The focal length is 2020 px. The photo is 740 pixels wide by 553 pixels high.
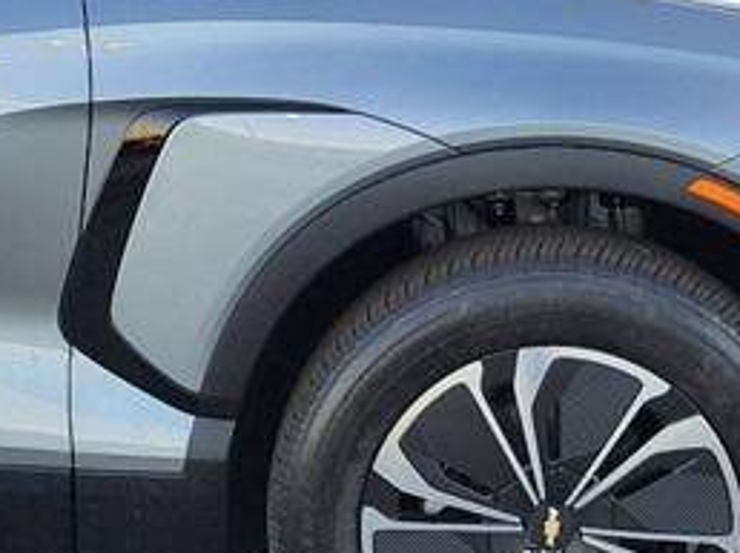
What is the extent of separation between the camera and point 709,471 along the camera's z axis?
3.03m

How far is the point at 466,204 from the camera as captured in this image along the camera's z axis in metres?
3.09

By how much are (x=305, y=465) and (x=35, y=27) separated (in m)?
0.77

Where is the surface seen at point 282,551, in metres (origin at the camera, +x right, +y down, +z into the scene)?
(-0.13, 0.42, 3.09)

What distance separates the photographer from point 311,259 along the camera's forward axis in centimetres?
297

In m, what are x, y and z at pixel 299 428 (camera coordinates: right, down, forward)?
(-0.11, 0.23, 3.04)

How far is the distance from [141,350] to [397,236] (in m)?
0.42

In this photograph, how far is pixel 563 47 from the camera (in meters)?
2.99

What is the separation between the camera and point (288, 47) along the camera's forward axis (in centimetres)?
297

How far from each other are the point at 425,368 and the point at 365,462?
0.18 metres

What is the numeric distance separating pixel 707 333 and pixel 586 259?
8.2 inches

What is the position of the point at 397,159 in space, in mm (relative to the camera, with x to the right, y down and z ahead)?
(40, -172, 2945)

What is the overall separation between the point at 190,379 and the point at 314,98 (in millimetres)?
461

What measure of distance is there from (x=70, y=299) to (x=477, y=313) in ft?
1.99

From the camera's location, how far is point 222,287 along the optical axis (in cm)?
299

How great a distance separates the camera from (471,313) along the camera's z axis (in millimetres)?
2976

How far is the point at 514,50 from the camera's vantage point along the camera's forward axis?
298cm

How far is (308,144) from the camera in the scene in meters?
2.95
